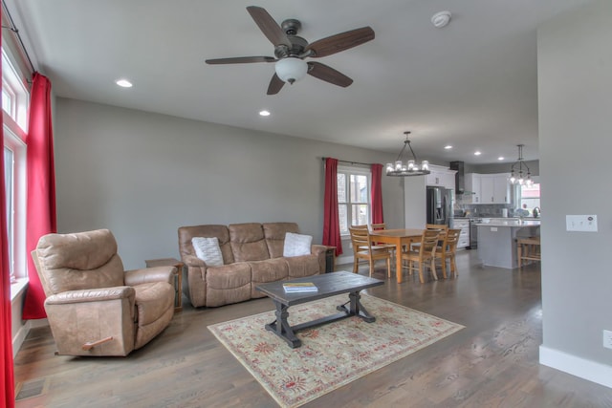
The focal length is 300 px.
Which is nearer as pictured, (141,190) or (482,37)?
(482,37)

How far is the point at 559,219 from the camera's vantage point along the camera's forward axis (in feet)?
7.20

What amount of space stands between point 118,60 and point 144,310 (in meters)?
2.30

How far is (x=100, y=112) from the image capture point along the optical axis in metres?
3.95

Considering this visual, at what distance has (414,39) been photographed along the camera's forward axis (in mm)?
2480

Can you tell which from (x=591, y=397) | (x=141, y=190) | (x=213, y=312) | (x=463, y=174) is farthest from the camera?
(x=463, y=174)

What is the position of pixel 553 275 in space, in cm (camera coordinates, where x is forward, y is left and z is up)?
(224, -184, -53)

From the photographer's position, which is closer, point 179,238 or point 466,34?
point 466,34

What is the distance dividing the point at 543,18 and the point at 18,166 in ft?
15.5

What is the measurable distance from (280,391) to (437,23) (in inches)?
112

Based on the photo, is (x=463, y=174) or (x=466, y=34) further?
(x=463, y=174)

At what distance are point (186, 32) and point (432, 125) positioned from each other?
13.2 feet

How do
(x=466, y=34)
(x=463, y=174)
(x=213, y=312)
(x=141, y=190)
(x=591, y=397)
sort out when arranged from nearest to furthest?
1. (x=591, y=397)
2. (x=466, y=34)
3. (x=213, y=312)
4. (x=141, y=190)
5. (x=463, y=174)

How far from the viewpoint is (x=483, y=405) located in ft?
6.06

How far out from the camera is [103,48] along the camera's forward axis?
8.57ft

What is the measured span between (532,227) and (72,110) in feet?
26.5

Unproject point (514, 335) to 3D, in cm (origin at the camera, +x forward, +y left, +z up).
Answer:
(280, -195, -123)

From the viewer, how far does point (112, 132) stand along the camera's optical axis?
402 cm

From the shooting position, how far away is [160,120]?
436 cm

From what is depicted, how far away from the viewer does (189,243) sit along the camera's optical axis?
13.7 ft

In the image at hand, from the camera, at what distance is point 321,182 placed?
6.09 m

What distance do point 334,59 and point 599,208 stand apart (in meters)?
2.34

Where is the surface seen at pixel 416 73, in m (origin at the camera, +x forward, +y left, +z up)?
(3.08, -1.13, 1.34)
